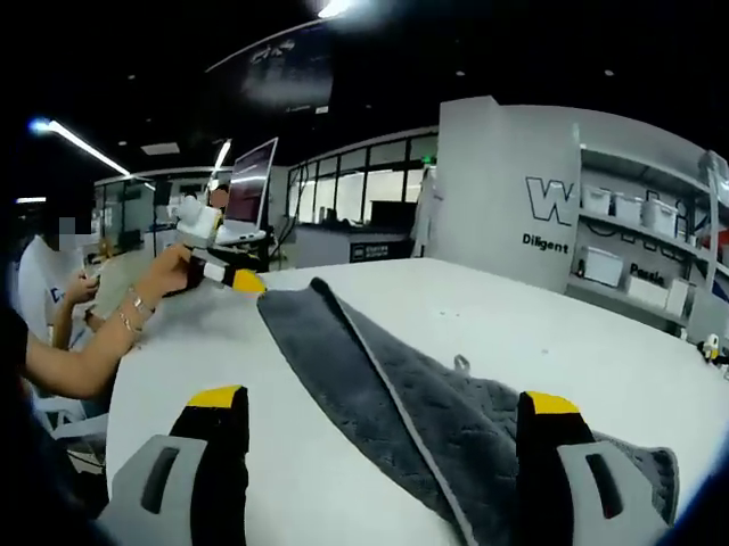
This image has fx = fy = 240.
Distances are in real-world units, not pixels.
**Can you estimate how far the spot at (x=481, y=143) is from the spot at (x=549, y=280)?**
It's about 169.5 cm.

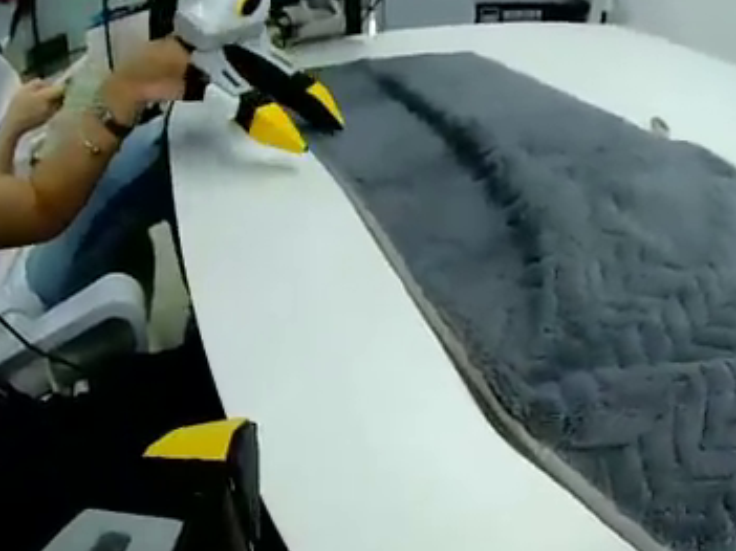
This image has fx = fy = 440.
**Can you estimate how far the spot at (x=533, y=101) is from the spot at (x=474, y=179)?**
It's about 19.2 cm.

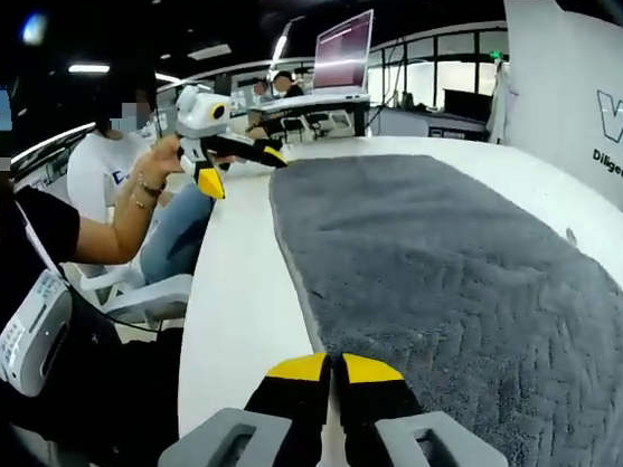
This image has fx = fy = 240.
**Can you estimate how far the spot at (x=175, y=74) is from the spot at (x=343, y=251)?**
It's about 698.8 cm.

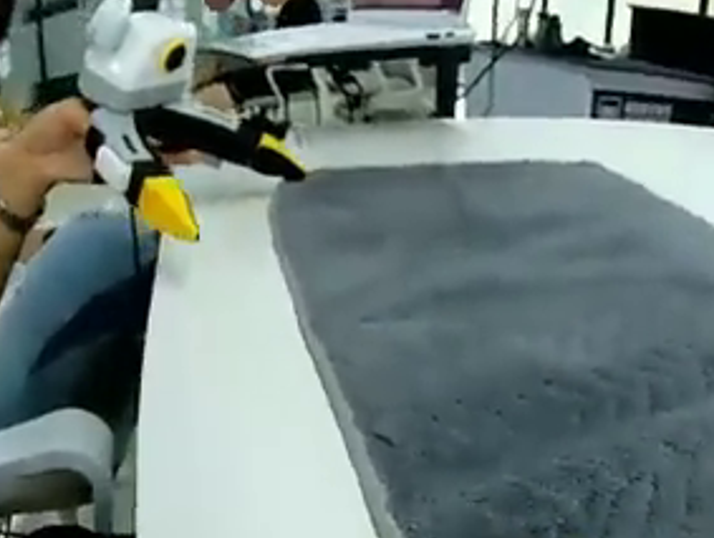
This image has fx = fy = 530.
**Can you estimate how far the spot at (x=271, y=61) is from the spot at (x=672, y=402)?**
It's about 47.1 cm.

